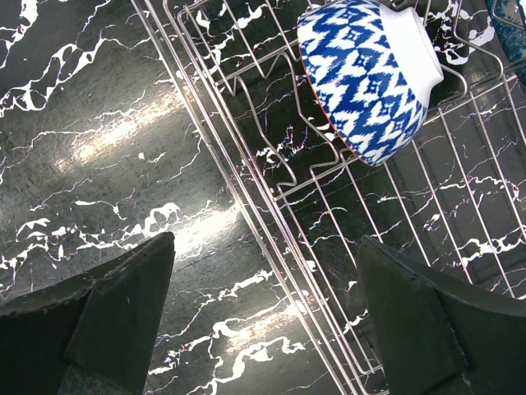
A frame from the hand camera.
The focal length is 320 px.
Q: Which direction of camera yaw, left or right, would bring the blue-and-white zigzag-patterned ceramic bowl at (371, 63) closer to the middle of the image?
Options: right | left
A: right
Q: If the blue-and-white zigzag-patterned ceramic bowl at (371, 63) were pushed directly toward the centre of the photo, which way would it move in the image, right or left?
Options: right | left
A: left
